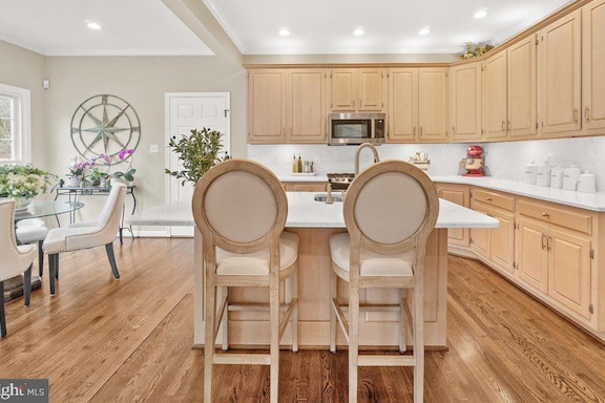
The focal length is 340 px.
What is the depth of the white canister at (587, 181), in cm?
282.9
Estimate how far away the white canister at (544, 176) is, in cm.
330.9
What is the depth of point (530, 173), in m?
3.525
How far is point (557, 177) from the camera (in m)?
3.141
